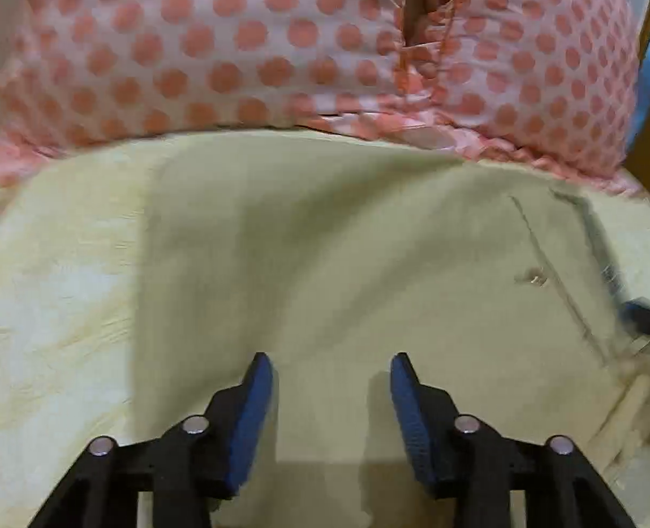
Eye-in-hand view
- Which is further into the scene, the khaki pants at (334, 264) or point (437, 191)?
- Point (437, 191)
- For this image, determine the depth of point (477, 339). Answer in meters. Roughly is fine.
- 0.15 m
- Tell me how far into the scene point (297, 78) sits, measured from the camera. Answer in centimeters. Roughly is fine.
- 25 cm
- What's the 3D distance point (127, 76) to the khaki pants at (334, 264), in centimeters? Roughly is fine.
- 24 cm
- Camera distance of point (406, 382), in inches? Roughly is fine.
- 4 in
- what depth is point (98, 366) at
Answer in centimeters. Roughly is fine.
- 12 cm
